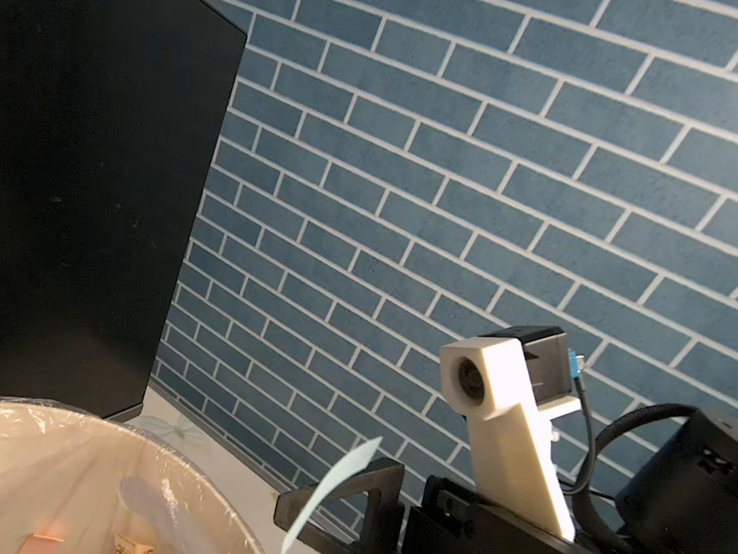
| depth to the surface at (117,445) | 8.5 in |
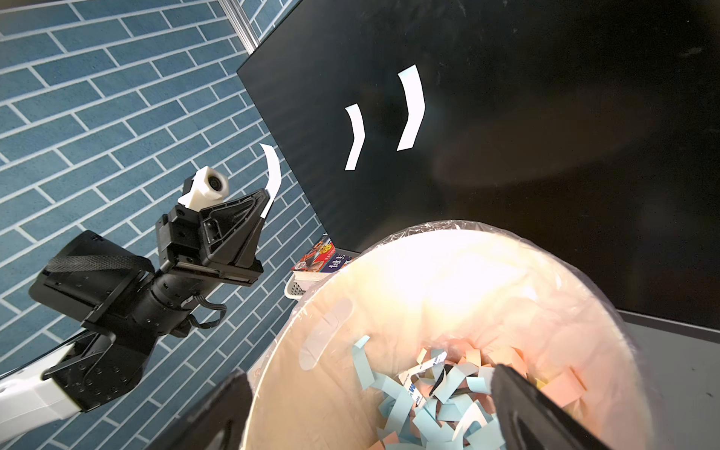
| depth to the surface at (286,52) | 12.8 in |
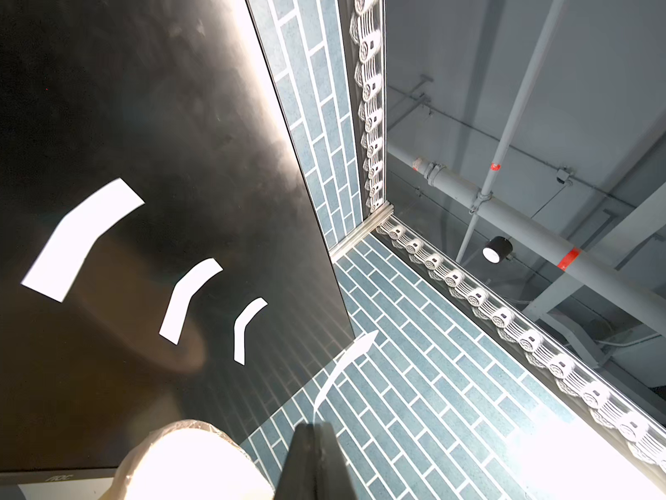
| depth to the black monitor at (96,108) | 5.4 in |
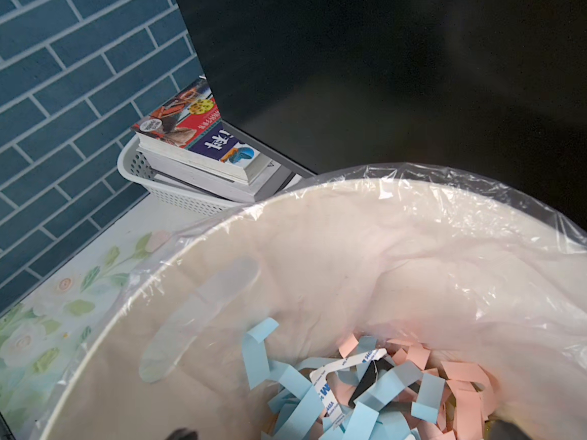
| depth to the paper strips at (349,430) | 10.5 in |
